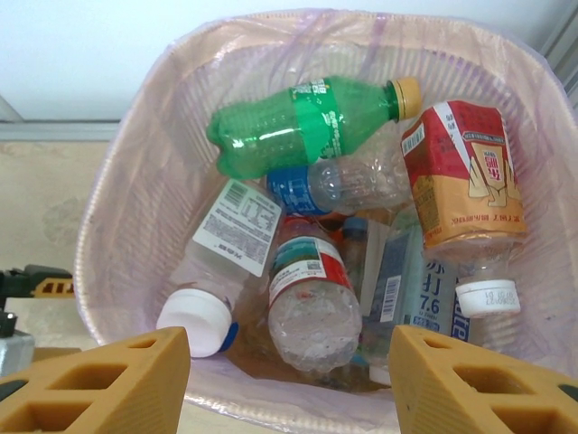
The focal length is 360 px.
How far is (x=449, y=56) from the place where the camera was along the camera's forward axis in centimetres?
24.4

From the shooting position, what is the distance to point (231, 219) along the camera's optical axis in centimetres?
26.9

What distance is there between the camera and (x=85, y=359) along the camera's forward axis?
72 mm

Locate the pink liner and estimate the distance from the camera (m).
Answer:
(135, 181), 0.214 m

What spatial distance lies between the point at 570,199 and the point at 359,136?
5.31 inches

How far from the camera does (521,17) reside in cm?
46.9

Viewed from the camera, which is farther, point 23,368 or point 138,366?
point 23,368

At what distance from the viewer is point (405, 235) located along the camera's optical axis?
0.266m

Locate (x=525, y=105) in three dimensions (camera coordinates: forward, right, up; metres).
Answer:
(0.209, 0.141, 0.065)

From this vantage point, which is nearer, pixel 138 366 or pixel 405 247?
pixel 138 366

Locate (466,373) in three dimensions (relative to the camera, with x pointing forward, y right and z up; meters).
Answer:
(0.071, 0.036, -0.032)

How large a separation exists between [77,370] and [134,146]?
16.4 centimetres

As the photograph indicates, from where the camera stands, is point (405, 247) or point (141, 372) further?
point (405, 247)

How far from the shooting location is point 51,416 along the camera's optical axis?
0.197 feet

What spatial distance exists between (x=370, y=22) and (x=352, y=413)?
0.239 metres

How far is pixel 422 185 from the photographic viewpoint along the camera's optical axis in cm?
22.5

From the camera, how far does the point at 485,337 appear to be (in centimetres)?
21.6

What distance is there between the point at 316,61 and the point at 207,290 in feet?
0.619
